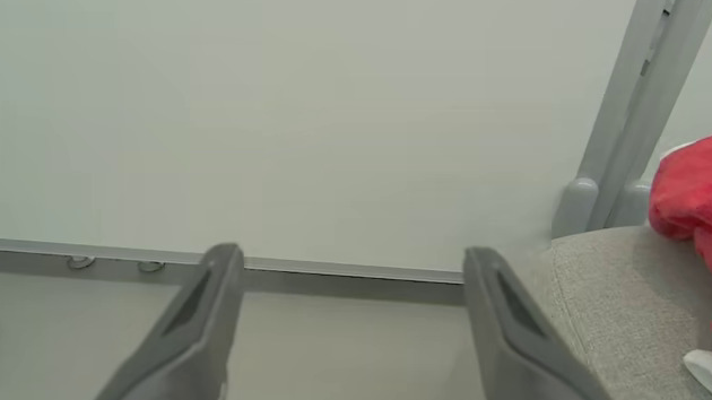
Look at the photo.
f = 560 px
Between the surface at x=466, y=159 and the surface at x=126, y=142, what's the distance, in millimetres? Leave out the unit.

402

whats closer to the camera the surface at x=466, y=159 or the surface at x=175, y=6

surface at x=175, y=6

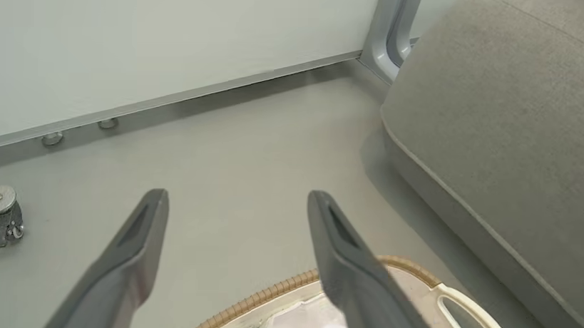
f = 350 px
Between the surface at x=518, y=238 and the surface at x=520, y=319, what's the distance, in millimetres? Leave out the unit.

156

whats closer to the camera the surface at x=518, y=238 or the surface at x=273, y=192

surface at x=518, y=238

